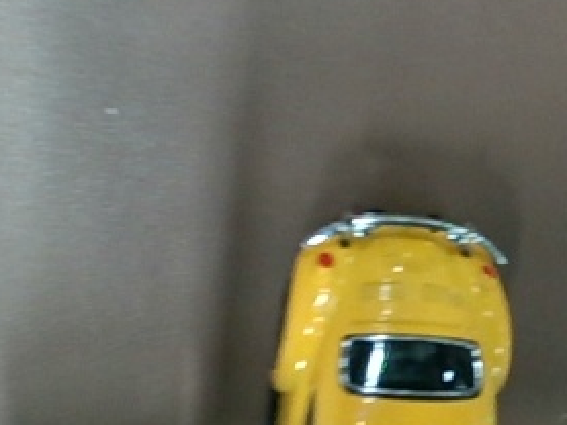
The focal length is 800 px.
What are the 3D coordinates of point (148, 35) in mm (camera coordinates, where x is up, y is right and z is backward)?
(34, -25, -155)

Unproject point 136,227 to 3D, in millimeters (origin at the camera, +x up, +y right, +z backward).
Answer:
(-3, -28, -164)

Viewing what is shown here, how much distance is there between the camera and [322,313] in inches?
5.66

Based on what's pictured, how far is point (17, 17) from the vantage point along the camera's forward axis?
0.505 feet

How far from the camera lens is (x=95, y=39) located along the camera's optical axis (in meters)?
0.155

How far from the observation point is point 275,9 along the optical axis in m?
0.155

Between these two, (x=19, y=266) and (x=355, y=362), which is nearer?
(x=355, y=362)

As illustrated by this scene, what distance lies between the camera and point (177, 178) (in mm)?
162

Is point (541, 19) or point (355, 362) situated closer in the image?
point (355, 362)

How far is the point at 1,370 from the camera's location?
170 millimetres

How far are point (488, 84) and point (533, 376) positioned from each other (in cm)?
6.8

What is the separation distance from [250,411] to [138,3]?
87 millimetres

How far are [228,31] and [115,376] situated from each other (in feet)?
0.244

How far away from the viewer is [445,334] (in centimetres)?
13.7

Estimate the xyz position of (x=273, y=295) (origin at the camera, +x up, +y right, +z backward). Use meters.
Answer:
(-0.017, -0.002, -0.168)

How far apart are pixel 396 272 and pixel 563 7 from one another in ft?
0.221

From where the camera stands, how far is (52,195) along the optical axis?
162mm

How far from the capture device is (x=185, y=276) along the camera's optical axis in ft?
0.547

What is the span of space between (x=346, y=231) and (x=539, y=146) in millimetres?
46

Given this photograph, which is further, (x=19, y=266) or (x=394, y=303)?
(x=19, y=266)

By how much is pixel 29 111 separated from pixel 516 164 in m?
0.097
